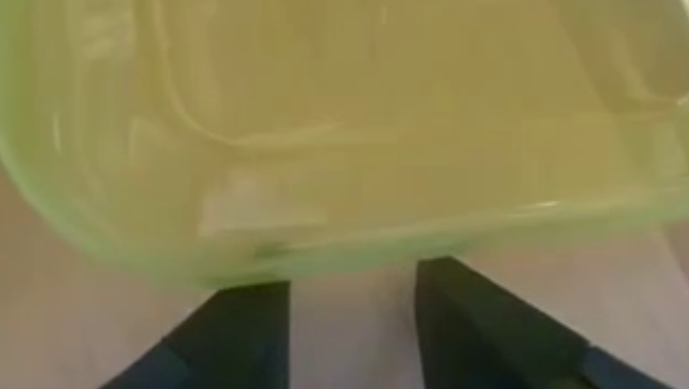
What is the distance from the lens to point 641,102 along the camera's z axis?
12.5 centimetres

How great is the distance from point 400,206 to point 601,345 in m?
0.038

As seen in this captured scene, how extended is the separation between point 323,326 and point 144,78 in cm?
5.2

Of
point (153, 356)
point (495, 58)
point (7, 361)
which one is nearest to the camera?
point (153, 356)

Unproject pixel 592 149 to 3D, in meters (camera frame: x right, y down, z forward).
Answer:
(0.041, -0.008, 0.121)

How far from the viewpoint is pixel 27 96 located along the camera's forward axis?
0.110 meters

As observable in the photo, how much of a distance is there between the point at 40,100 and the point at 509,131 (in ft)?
0.254

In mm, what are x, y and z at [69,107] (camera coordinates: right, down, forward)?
(-45, -14, 113)

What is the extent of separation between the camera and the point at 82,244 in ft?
0.348

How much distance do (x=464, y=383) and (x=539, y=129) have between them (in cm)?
5.3

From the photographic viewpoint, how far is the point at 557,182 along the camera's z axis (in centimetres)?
11.8

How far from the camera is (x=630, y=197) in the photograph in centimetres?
11.9

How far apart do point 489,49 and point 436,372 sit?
0.193ft

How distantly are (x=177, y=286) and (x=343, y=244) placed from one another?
0.027 metres

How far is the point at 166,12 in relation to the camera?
122mm

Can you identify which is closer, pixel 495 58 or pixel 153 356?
pixel 153 356

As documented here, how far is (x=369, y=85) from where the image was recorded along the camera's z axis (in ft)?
0.395

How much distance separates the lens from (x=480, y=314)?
8.3 cm

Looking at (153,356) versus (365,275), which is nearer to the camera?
(153,356)

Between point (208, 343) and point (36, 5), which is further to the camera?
point (36, 5)

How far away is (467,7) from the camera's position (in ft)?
0.417

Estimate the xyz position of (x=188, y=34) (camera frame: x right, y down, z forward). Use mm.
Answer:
(-27, -28, 122)

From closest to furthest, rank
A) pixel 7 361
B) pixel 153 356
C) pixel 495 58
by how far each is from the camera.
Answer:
1. pixel 153 356
2. pixel 7 361
3. pixel 495 58
